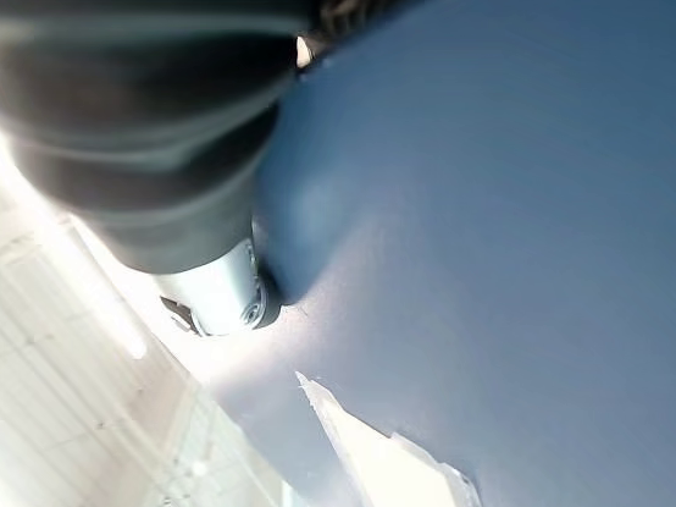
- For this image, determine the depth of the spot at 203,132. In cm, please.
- Roughly 6.5 centimeters.
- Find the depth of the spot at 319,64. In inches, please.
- Roughly 2.7 inches from the viewpoint.
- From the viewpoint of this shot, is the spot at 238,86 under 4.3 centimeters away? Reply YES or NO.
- NO
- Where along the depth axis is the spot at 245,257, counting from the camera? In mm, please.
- 110 millimeters from the camera.
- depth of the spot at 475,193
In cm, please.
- Roughly 6.2 centimeters from the viewpoint.
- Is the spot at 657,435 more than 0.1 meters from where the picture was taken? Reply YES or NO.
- NO
